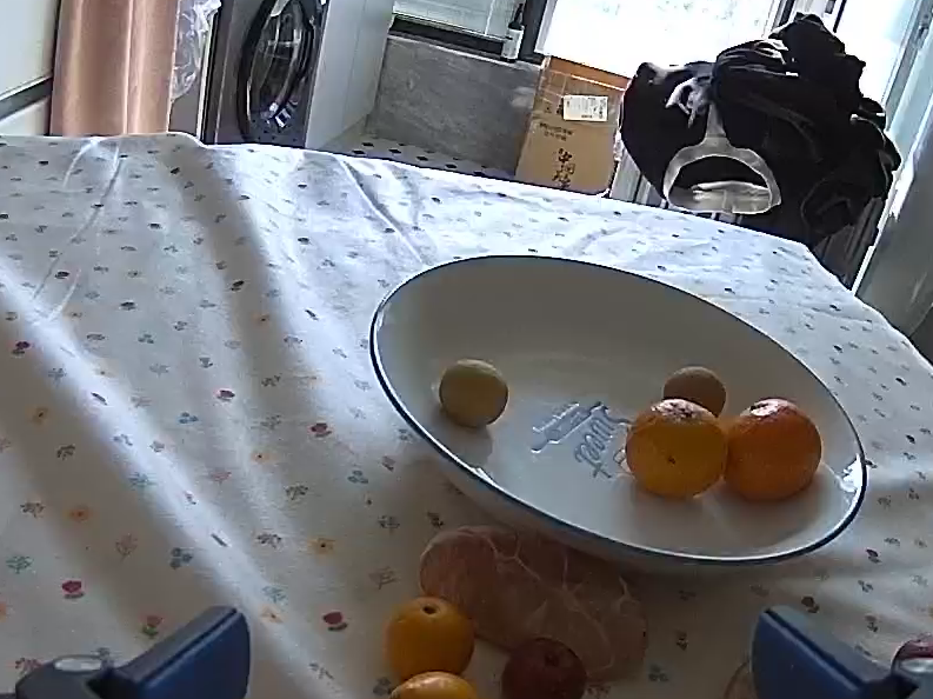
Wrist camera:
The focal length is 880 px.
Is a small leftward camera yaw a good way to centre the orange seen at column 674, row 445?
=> No.
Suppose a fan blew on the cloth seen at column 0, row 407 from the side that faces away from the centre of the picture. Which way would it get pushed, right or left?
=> Right.
